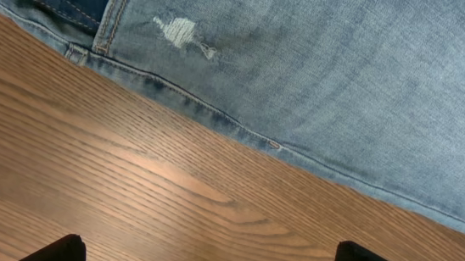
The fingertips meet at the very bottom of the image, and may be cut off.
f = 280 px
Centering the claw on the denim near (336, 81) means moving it 3.5 inches right and 1.3 inches up.
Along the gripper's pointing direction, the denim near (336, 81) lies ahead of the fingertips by 5.0 inches.
